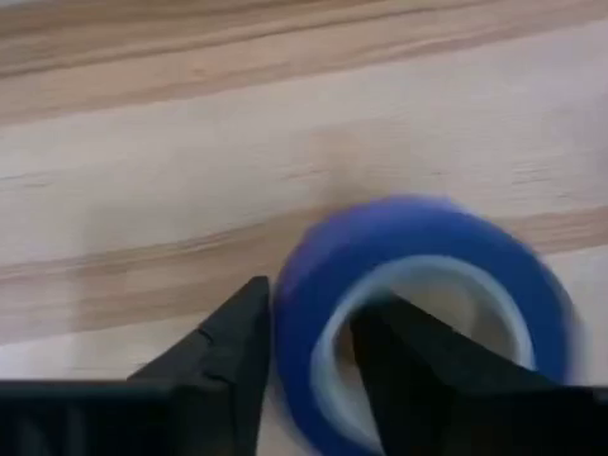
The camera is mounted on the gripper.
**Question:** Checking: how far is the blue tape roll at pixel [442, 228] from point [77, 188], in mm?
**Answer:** Approximately 90 millimetres.

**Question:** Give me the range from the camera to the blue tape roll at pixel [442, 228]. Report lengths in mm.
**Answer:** Approximately 91 millimetres.

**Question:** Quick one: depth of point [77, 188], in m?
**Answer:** Approximately 0.103 metres.

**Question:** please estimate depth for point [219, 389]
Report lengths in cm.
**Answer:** Approximately 5.3 centimetres.

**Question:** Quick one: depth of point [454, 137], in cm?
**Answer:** Approximately 11.2 centimetres.

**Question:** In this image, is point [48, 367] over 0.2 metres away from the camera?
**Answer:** No.

